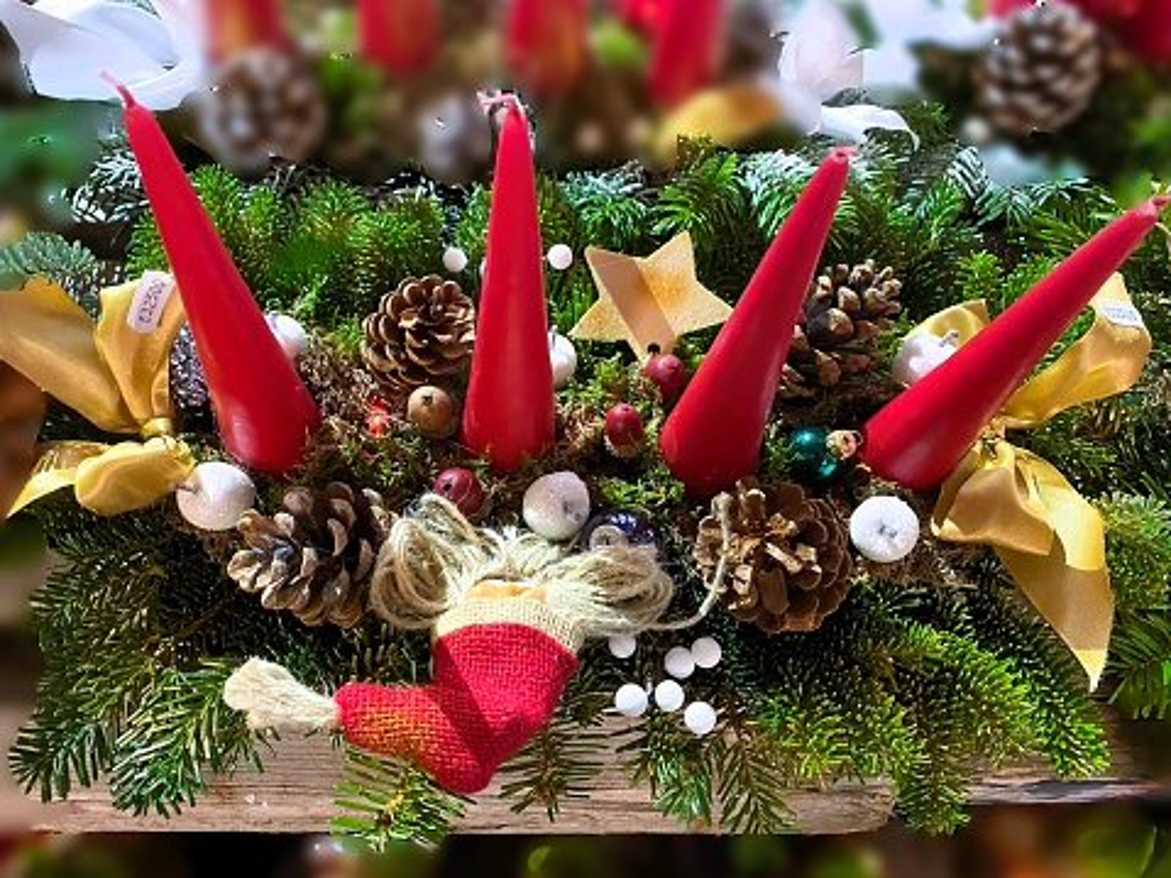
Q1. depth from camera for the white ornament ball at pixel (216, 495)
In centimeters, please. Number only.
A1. 79.9

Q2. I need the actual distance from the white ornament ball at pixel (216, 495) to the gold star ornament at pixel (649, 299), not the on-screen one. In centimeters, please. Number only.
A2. 23.8

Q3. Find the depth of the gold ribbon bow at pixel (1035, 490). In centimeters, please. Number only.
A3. 84.1

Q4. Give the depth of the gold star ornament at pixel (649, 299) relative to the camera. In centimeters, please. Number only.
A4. 86.5

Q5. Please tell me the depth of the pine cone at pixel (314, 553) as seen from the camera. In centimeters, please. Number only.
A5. 76.9

